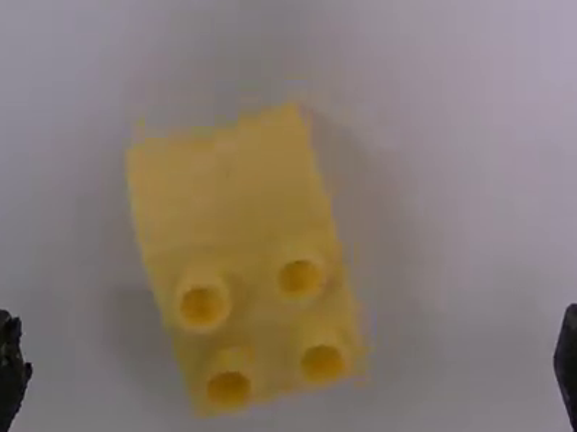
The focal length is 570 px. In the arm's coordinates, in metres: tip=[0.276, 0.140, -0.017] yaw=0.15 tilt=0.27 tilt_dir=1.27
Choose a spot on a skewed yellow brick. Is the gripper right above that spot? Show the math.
Skewed yellow brick: at (244, 229)
Where the gripper would land: (290, 341)
Offset right in the picture ≈ -0.007 m
Offset up in the picture ≈ 0.021 m
Picture right, in the arm's axes = (cos(yaw), sin(yaw)) = (cos(0.15), sin(0.15)) = (0.989, 0.149)
Picture up, in the arm's axes = (-sin(yaw), cos(yaw)) = (-0.149, 0.989)
Move = offset right × picture right + offset up × picture up = -0.007 × (0.989, 0.149) + 0.021 × (-0.149, 0.989) = (-0.010, 0.020) m
New position = tip + move = (0.276, 0.140) + (-0.010, 0.020) = (0.266, 0.160) m
Distance to move = √((-0.010)² + 0.020²) = 0.022 m
Lined up (within 0.02 m)? 0.022 ≥ 0.02, so no
